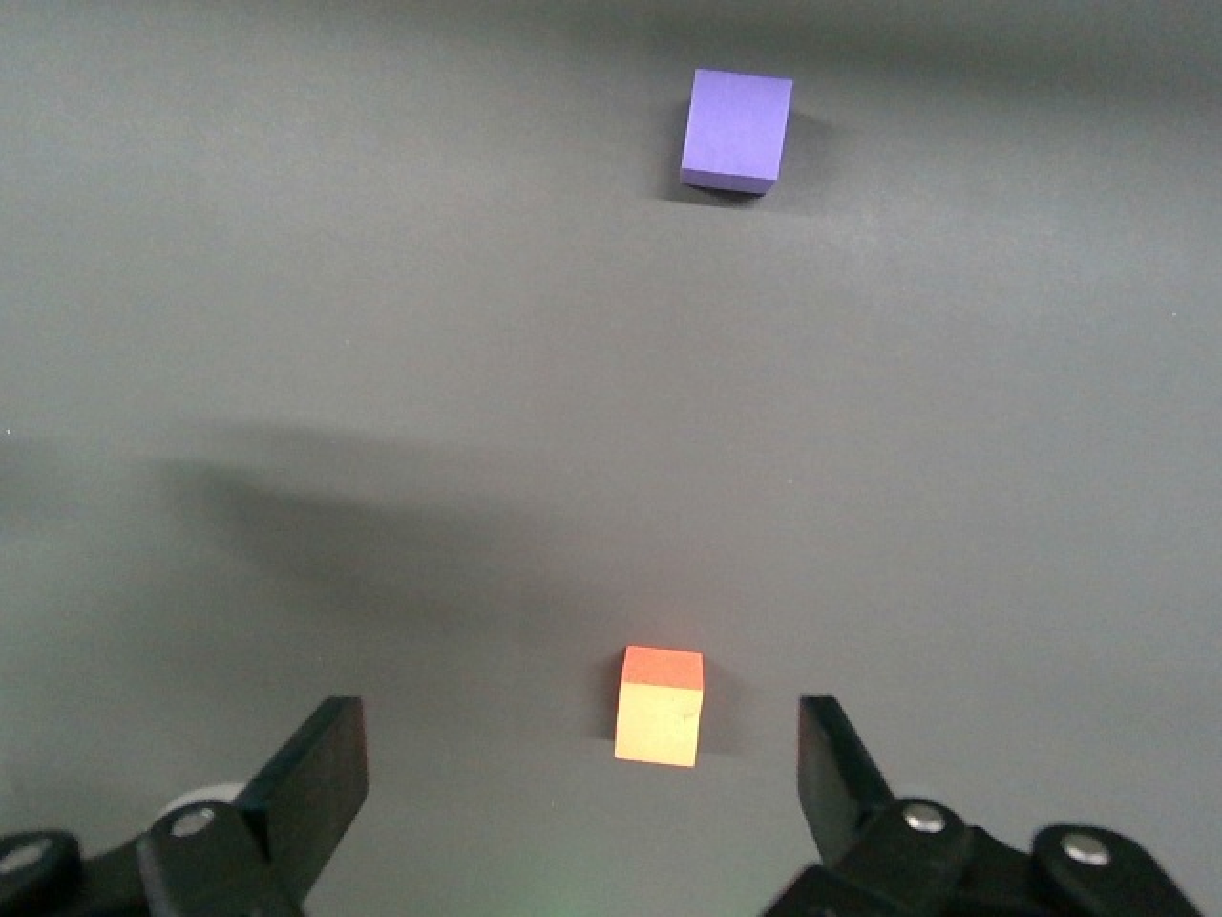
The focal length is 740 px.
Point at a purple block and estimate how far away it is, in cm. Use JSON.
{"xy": [739, 109], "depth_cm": 46.0}
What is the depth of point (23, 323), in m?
0.585
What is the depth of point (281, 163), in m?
0.544
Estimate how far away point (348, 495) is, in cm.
58.9
